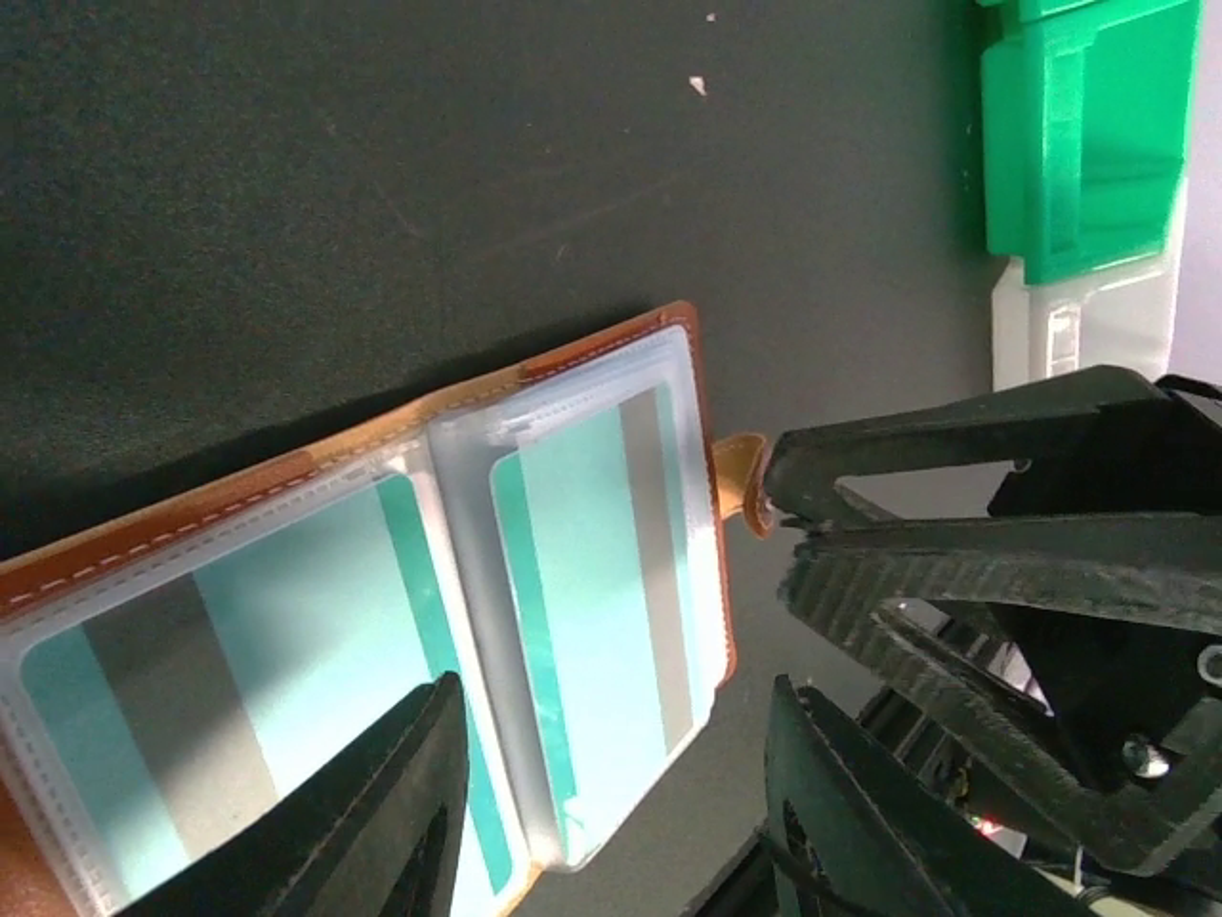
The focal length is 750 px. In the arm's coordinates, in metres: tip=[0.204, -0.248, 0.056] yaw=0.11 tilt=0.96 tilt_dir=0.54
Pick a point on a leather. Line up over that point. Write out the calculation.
Leather: pixel (100, 553)
Spot straight below the gripper: (417, 654)
Gap right in the image ≈ -0.042 m
Gap up in the image ≈ 0.023 m
Image right, in the arm's axes = (cos(yaw), sin(yaw)) = (cos(0.11), sin(0.11)) = (0.994, 0.110)
Image up, in the arm's axes = (-sin(yaw), cos(yaw)) = (-0.110, 0.994)
Move = gap right * image right + gap up * image up = -0.042 * (0.994, 0.110) + 0.023 * (-0.110, 0.994) = (-0.044, 0.018) m
New position = tip + move = (0.204, -0.248) + (-0.044, 0.018) = (0.160, -0.230) m
Distance to move = sqrt((-0.044)^2 + 0.018^2) = 0.048 m
Lined up to begin with (within 0.02 m)? 0.048 >= 0.02, so no
